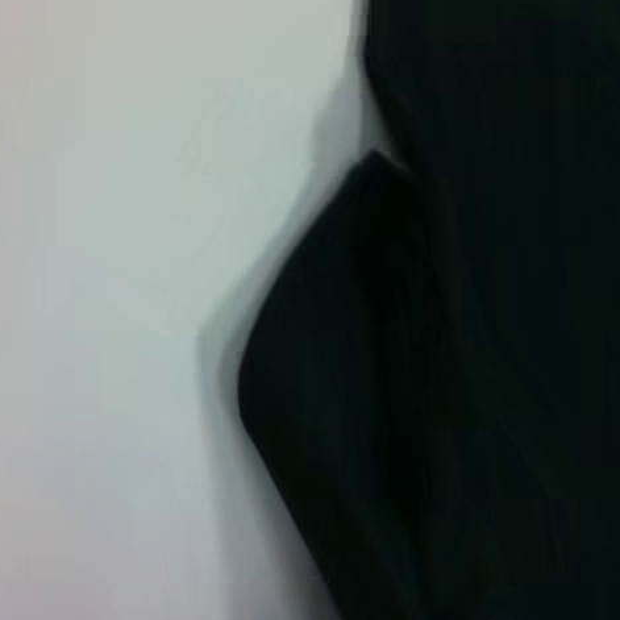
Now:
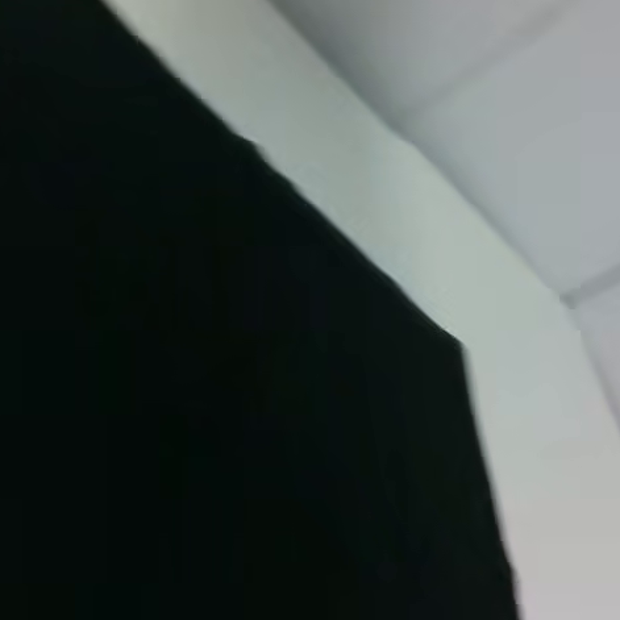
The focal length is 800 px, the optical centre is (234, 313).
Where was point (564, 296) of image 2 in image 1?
out of view
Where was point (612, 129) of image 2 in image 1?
out of view
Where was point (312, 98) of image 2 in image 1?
out of view
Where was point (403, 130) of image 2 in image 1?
out of view
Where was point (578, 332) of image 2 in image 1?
out of view
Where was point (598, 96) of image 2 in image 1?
out of view
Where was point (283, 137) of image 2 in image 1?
out of view
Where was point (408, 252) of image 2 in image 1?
out of view
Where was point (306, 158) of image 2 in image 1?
out of view
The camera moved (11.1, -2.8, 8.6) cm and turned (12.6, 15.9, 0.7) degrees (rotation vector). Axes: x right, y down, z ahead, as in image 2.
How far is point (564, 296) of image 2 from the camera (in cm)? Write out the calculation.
Match in image 1: out of view, so can't triangulate
Depth ≈ 102.0 cm
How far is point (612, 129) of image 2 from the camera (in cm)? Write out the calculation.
Match in image 1: out of view, so can't triangulate
Depth ≈ 85.9 cm
